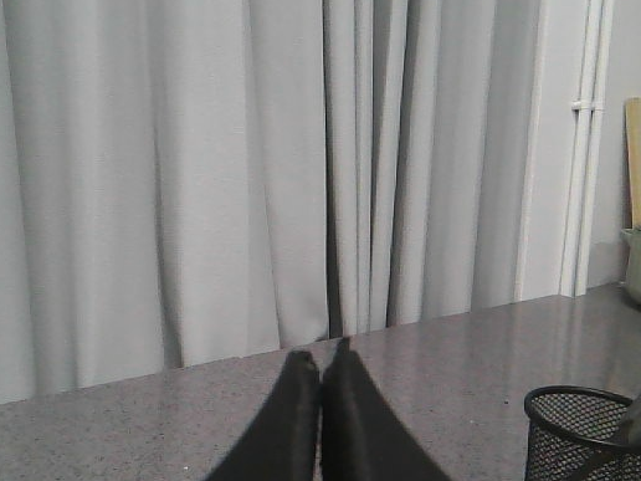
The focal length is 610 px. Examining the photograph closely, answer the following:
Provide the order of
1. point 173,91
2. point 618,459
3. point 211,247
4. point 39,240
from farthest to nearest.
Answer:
point 211,247
point 173,91
point 39,240
point 618,459

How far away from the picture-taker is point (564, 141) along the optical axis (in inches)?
40.16

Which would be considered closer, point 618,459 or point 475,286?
point 618,459

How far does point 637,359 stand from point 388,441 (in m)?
0.83

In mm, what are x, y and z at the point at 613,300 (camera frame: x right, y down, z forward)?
(516, 105, 1090)

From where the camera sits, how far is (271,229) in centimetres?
77.8

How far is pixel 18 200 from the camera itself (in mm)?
580

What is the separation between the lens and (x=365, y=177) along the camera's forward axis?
814 mm

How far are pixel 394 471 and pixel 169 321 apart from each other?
667 mm

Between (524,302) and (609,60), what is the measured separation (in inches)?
17.15

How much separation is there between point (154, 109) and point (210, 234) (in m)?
0.15

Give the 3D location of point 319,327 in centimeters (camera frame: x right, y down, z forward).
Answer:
(-0.1, 12.0, 84.9)

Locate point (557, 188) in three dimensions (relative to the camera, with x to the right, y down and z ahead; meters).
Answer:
(0.400, -0.088, 1.034)

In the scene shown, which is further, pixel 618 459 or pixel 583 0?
pixel 583 0

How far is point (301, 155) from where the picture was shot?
2.530 ft

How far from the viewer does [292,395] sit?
0.09 meters

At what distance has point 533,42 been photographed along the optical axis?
0.96m

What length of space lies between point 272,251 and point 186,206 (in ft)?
0.48

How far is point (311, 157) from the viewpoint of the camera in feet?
2.55

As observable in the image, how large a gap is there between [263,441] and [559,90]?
40.52 inches

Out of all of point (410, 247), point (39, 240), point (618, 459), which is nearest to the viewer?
point (618, 459)

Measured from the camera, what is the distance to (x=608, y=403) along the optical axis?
431 millimetres

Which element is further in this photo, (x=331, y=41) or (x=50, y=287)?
(x=331, y=41)
